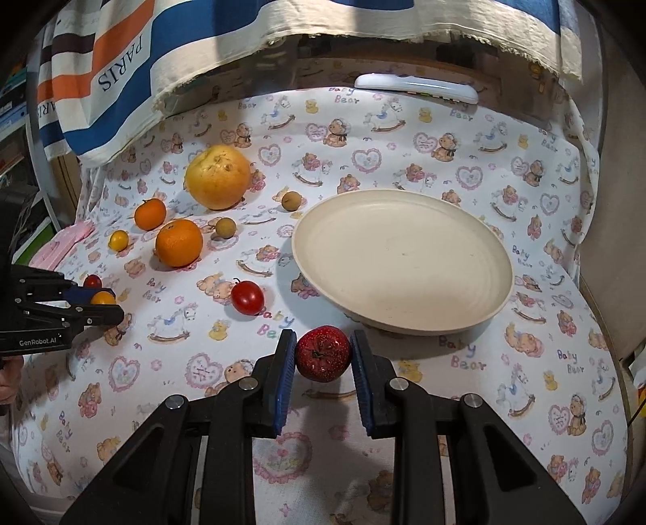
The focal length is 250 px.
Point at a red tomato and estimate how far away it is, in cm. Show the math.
Position in the image: (246, 297)
Edges: (247, 280), (247, 315)
Apparent size = 315 - 280 = 35 px
Physical size ~ 2.5 cm
Distance = focal length * physical size / apparent size = 250 * 2.5 / 35 = 17.9 cm
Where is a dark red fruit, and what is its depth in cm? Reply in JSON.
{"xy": [321, 353], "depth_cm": 10.7}
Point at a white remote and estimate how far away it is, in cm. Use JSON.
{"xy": [416, 86], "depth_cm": 19.5}
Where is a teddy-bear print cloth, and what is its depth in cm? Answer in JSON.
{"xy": [464, 378], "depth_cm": 12.8}
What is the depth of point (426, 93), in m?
0.198
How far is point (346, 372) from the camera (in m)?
0.140
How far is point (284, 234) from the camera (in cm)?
25.7
